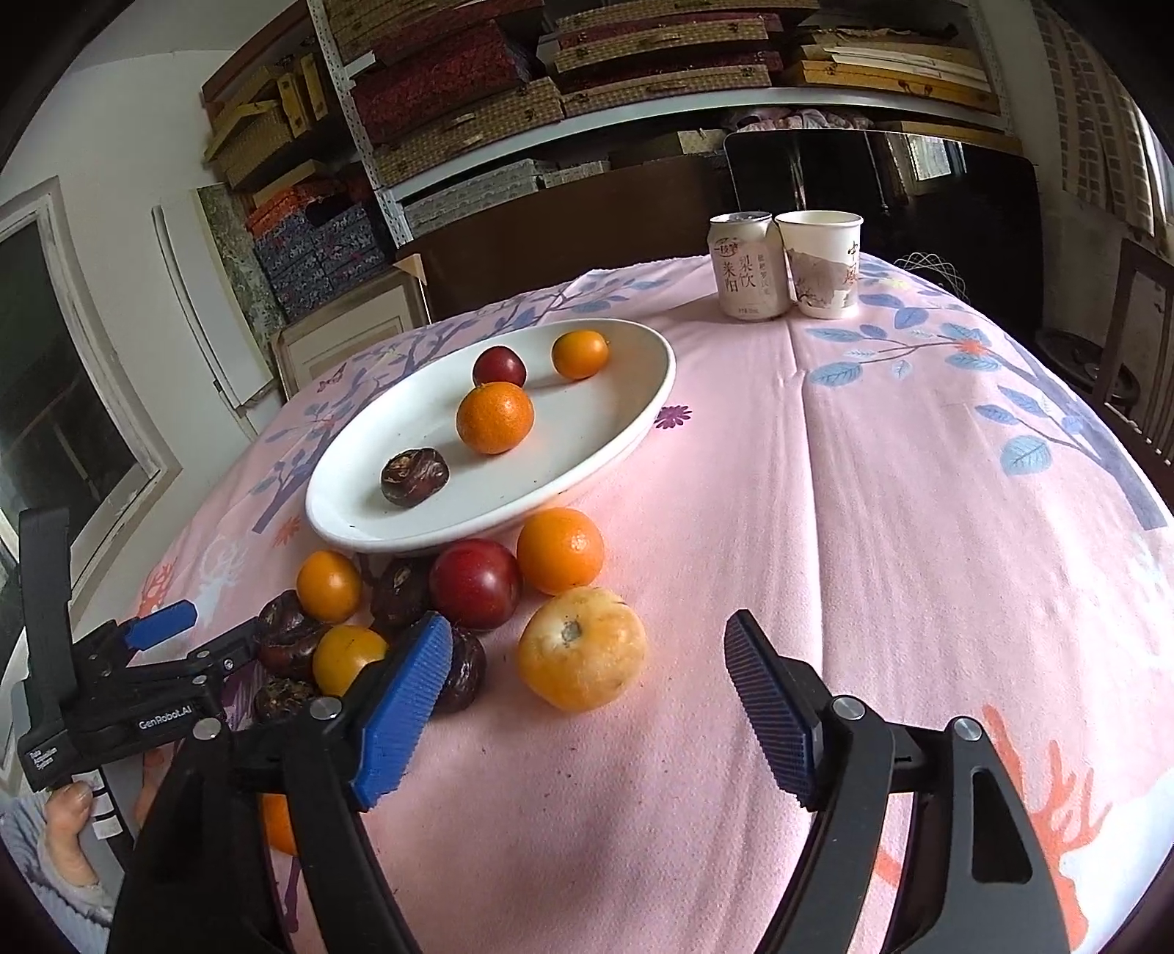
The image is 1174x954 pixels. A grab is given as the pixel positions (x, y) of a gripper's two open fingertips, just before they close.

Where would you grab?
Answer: [[514, 713], [667, 616]]

